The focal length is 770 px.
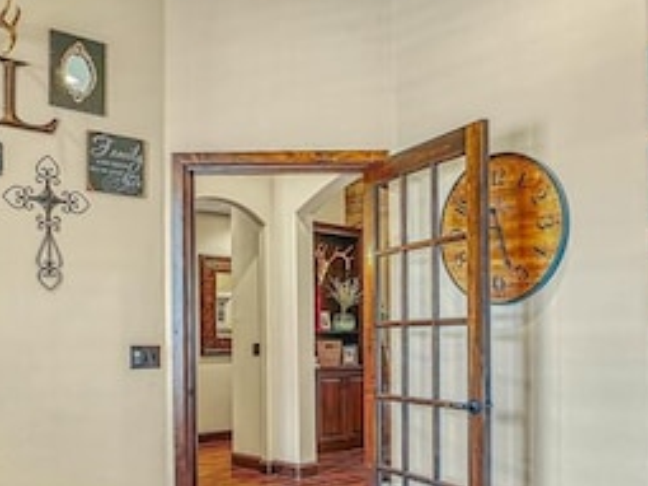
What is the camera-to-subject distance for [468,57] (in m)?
3.56

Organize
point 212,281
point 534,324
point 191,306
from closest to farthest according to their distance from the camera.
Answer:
point 534,324, point 191,306, point 212,281

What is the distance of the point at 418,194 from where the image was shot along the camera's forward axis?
11.1 ft

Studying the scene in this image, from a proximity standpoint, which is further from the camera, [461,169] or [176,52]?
[176,52]

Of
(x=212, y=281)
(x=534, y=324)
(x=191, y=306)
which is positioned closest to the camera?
(x=534, y=324)

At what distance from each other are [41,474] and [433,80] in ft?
8.17

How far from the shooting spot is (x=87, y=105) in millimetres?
3648

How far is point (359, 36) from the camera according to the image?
12.8ft

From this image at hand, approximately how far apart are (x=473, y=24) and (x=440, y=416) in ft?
5.69

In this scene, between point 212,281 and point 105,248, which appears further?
point 212,281

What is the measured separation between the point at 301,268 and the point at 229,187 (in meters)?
0.89

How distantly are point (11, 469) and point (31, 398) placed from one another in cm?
31

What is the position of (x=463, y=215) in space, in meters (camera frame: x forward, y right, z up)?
(3.17, 0.57, 0.10)

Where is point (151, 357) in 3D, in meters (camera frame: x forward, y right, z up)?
(3.69, -0.82, -0.56)

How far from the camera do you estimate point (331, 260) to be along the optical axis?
7.49 metres

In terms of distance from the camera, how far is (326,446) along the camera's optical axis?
7.03 meters

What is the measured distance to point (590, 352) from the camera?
2935 millimetres

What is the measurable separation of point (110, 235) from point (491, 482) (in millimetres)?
2036

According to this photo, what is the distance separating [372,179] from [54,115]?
143cm

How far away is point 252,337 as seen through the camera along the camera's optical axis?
277 inches

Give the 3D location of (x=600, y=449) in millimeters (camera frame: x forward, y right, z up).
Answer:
(2852, 1068, -795)

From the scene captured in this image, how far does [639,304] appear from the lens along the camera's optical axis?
2.78 metres
